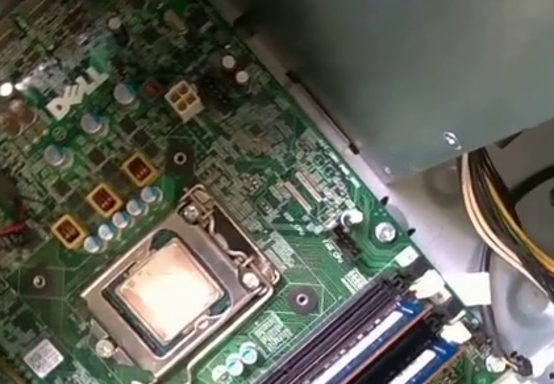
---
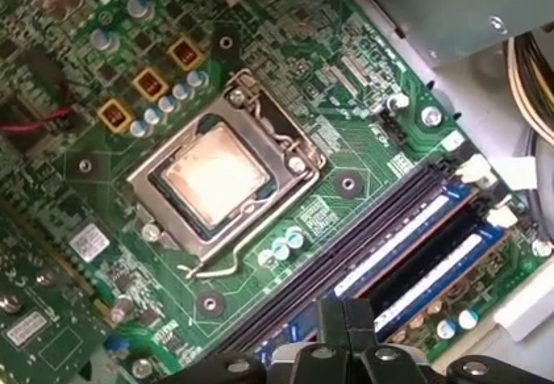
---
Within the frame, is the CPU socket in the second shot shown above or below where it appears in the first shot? above
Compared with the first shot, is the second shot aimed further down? yes
